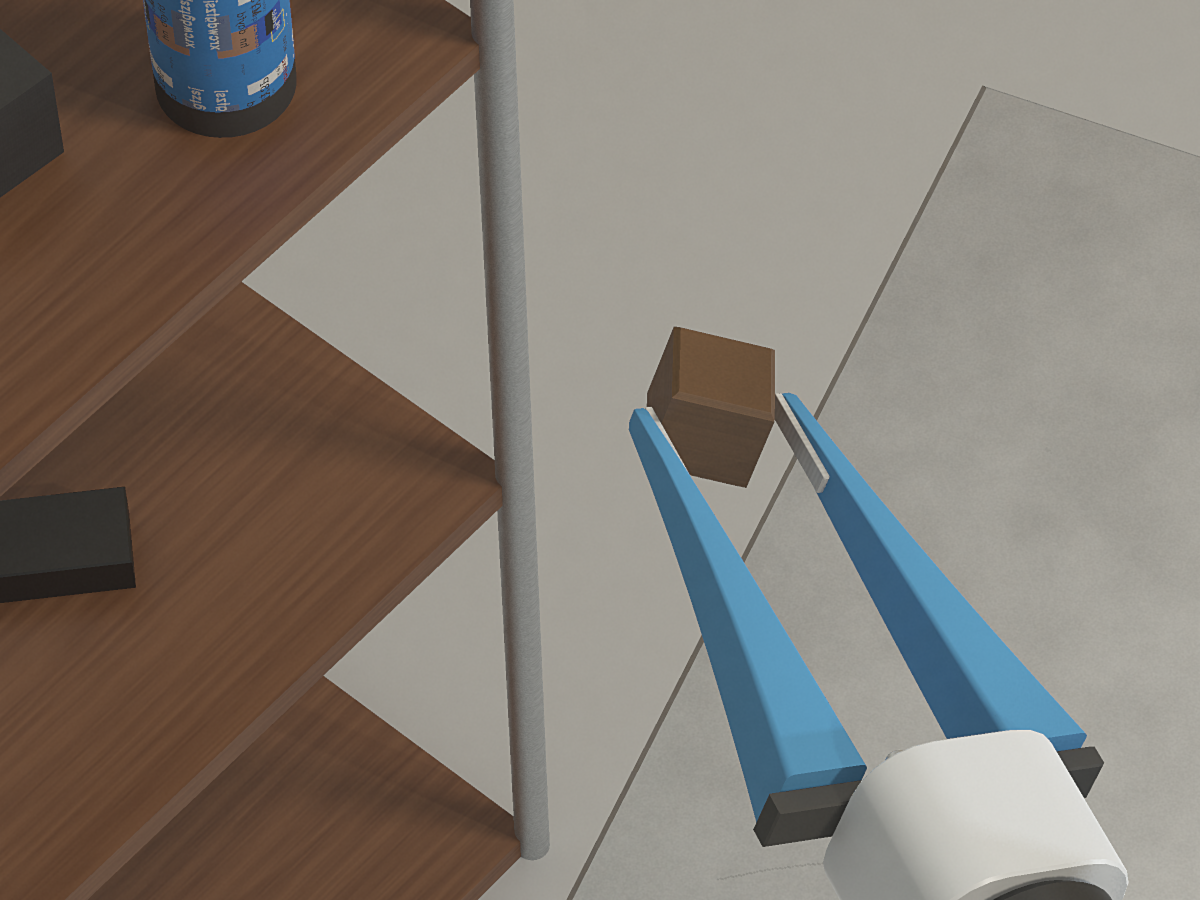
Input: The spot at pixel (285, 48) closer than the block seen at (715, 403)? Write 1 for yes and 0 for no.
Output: 0
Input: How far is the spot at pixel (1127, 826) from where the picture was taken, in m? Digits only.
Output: 1.35
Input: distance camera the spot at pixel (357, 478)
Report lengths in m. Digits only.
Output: 2.17
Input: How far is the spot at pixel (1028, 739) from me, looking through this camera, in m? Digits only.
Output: 1.14
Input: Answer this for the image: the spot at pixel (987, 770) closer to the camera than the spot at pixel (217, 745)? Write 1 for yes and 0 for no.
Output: 1
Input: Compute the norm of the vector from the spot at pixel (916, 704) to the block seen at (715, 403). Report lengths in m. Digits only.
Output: 0.19
